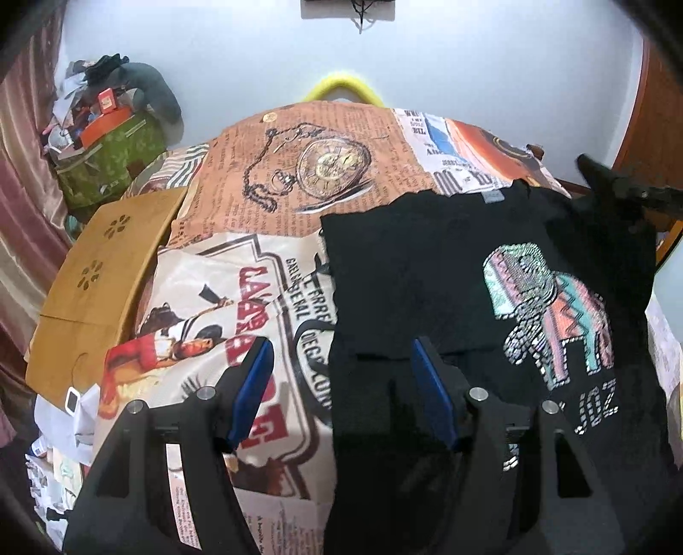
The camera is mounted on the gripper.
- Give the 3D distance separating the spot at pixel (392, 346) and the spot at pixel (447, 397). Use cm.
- That's roughly 10.1 centimeters.
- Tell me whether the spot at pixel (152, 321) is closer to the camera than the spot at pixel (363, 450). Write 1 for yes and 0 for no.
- 0
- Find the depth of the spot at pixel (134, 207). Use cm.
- The camera is 45.1 centimeters from the spot at pixel (134, 207).
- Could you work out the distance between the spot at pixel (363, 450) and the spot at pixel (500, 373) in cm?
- Roughly 10.3 centimeters.
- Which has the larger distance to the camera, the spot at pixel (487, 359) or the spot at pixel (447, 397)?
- The spot at pixel (487, 359) is further.
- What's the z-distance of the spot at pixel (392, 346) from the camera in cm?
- Its depth is about 17.4 centimeters.
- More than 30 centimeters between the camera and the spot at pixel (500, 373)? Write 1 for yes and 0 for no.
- 0
